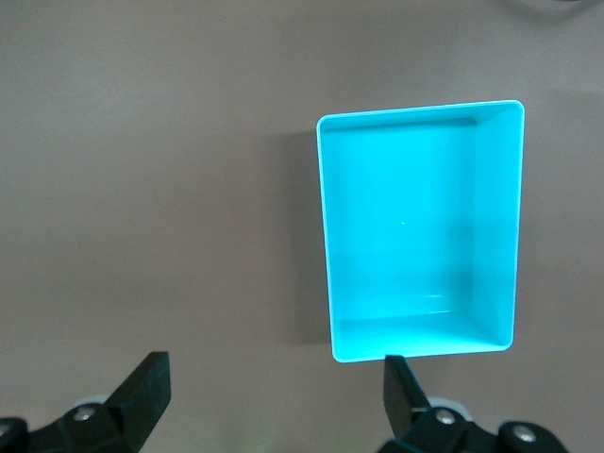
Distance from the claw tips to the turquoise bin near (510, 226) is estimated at 41.4 cm.
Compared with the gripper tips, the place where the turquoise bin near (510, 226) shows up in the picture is higher.
